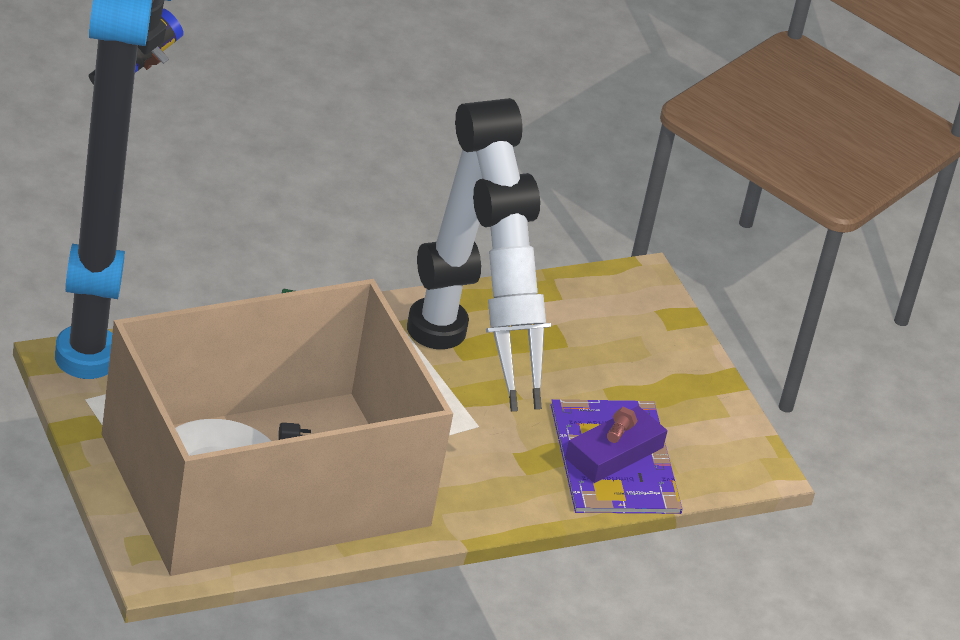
The estimated depth of the box @ x=619, y=454 from the camera is 5.08 m.
The depth of the surface at x=118, y=247 minus the depth of the charger @ x=291, y=430 comes out to 1.39 m.
Of the bolt @ x=621, y=424 and the surface at x=322, y=144, the more distant from the viewpoint is the surface at x=322, y=144.
Along the camera's viewing axis, the surface at x=278, y=412 is 5.10 m out.
The camera is separated from the surface at x=283, y=399 by 5.10 m.
From the lens, the surface at x=34, y=371 is about 5.09 m away.
The distance between the lens and the surface at x=146, y=514 is 4.87 m.
The camera depth at the surface at x=206, y=366 is 4.99 m.
